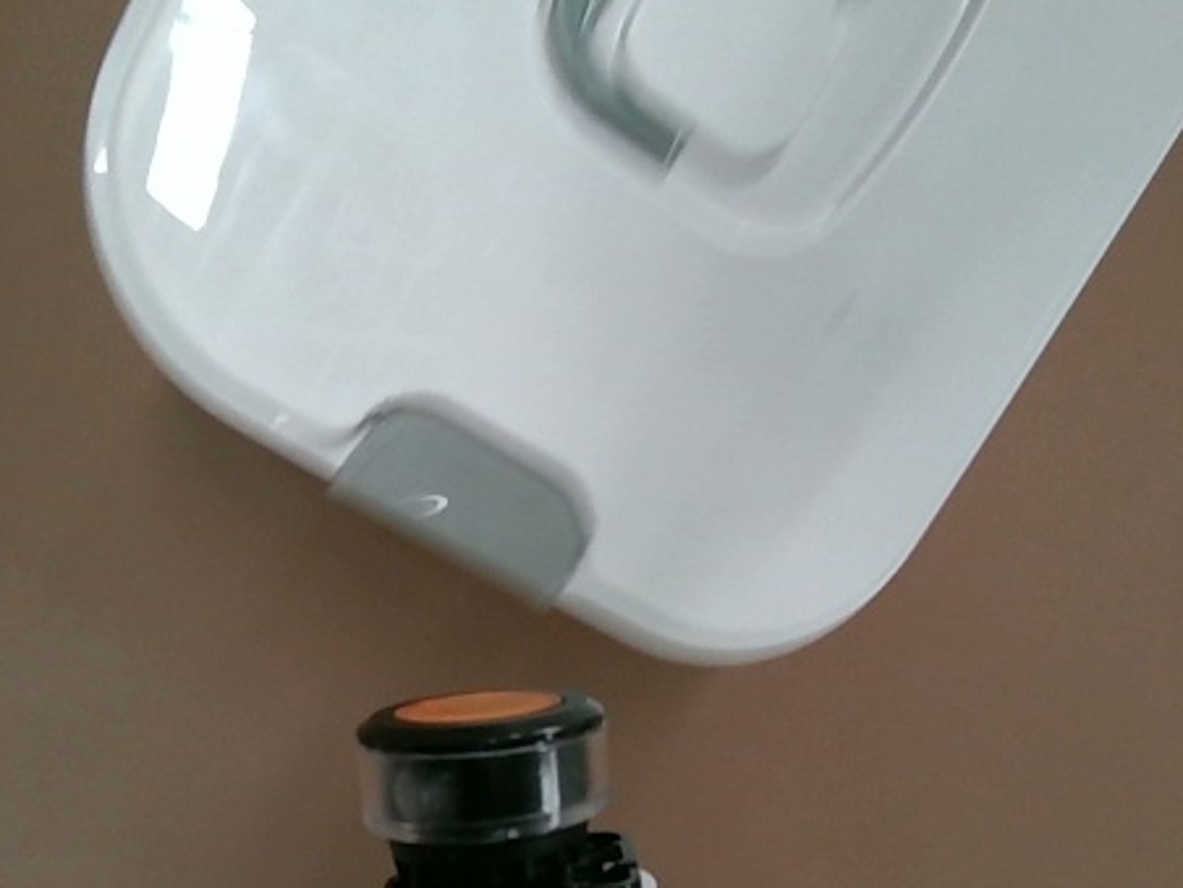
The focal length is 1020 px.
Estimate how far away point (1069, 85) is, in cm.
25.8
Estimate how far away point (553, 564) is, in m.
0.263
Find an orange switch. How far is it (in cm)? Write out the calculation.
Position in the image: (482, 795)
Edge pixels: (367, 768), (600, 768)
Size in pixels = 600 − 367 = 233 px
Real size ≈ 3.3 cm
Depth = focal length × real size ÷ size in pixels = 1020 × 3.3 ÷ 233 = 14.4 cm
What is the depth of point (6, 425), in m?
0.373
